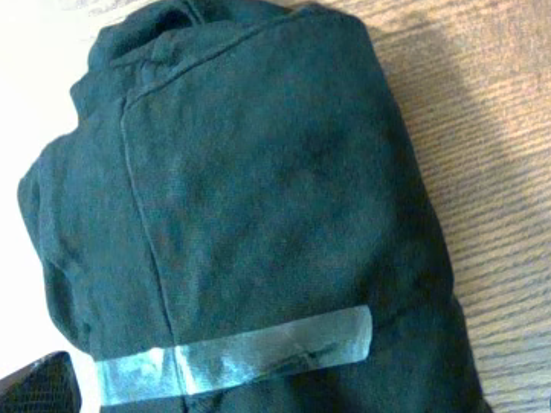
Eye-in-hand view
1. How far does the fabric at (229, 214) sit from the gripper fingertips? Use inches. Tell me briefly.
The fabric lies roughly 2.3 inches from the fingertips.
